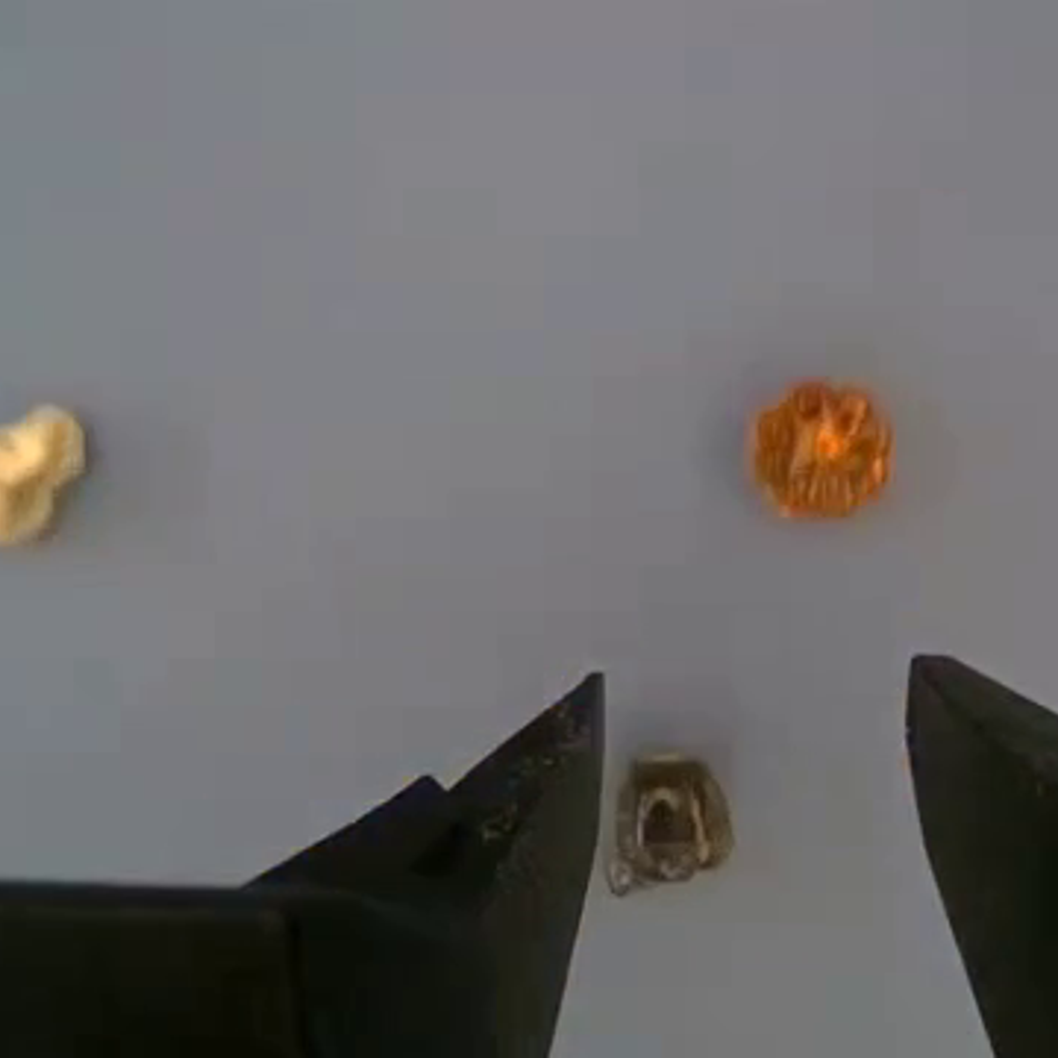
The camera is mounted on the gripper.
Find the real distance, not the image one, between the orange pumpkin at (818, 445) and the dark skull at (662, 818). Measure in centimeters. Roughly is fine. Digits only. 6
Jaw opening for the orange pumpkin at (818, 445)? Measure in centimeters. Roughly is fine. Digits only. 2
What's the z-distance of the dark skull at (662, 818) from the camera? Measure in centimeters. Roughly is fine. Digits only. 15
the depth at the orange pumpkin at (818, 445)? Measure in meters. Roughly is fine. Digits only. 0.15
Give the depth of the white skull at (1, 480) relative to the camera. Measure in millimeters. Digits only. 144
